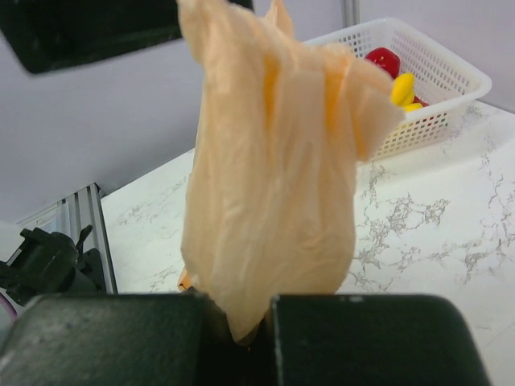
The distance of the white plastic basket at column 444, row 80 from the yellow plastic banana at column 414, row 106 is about 7 cm.
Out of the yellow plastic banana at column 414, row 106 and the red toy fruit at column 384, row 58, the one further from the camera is the red toy fruit.
